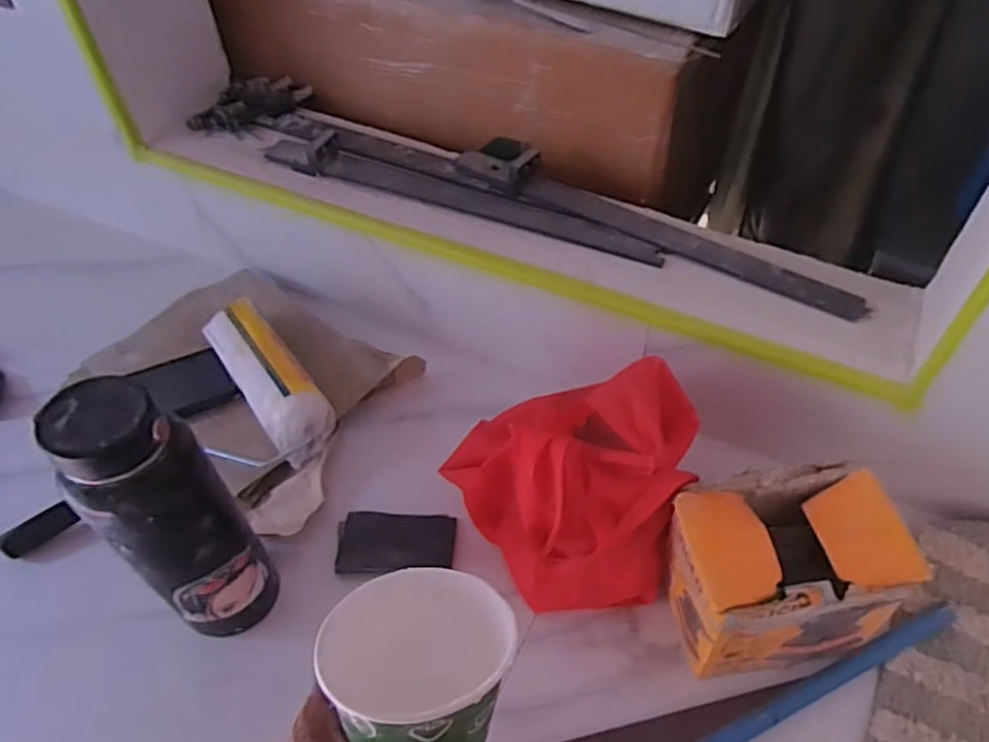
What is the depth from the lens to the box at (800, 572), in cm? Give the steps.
Edge pixels: (668, 572), (933, 572)
Physical span across the line of sight ≈ 24.1 cm
Span in pixels = 933 - 668 = 265 px
Focal length ≈ 690 px
Depth = focal length · physical span / span in pixels = 690 · 24.1 / 265 = 62.8 cm
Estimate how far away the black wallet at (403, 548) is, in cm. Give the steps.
Edge pixels: (337, 542), (455, 546)
Physical span across the line of sight ≈ 12.0 cm
Span in pixels = √((455 - 337)² + (546 - 542)²) = 118 px
Depth = focal length · physical span / span in pixels = 690 · 12.0 / 118 = 70.2 cm
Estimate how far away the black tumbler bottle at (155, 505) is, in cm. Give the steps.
Edge pixels: (55, 394), (270, 612)
Physical span across the line of sight ≈ 23.9 cm
Span in pixels = √((270 - 55)² + (612 - 394)²) = 306 px
Depth = focal length · physical span / span in pixels = 690 · 23.9 / 306 = 53.9 cm
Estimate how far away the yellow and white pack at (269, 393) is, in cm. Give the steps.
Edge pixels: (226, 305), (316, 452)
Physical span across the line of sight ≈ 18.8 cm
Span in pixels = √((316 - 226)² + (452 - 305)²) = 172 px
Depth = focal length · physical span / span in pixels = 690 · 18.8 / 172 = 75.4 cm
